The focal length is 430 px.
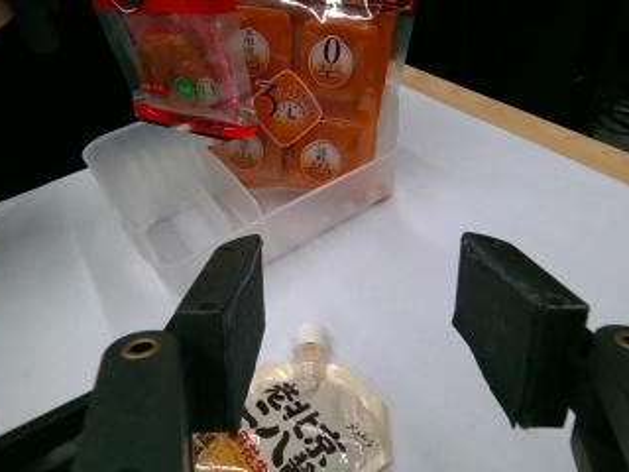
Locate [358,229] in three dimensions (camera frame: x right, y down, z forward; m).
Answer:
(0.038, -0.006, 0.364)

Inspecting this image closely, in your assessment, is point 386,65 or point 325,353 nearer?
point 325,353

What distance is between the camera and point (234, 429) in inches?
2.97

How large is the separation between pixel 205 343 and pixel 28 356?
32.0 centimetres

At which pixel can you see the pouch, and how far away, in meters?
(313, 421), 0.234 meters

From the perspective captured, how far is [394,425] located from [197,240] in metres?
0.231

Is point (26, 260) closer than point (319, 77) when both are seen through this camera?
No

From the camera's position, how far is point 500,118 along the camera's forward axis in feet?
1.604

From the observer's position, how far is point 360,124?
356mm

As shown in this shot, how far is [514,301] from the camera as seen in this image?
0.250 feet

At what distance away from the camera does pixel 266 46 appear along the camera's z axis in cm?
33.9

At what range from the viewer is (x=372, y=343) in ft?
0.926

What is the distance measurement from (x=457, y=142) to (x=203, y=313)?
418 mm

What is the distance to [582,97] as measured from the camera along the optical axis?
4.762 ft

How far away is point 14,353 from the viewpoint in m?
0.322

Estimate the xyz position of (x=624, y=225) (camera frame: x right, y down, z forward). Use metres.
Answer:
(0.241, -0.008, 0.324)

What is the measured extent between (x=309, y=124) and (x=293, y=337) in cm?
17.5

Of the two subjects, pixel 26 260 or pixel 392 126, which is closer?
pixel 392 126
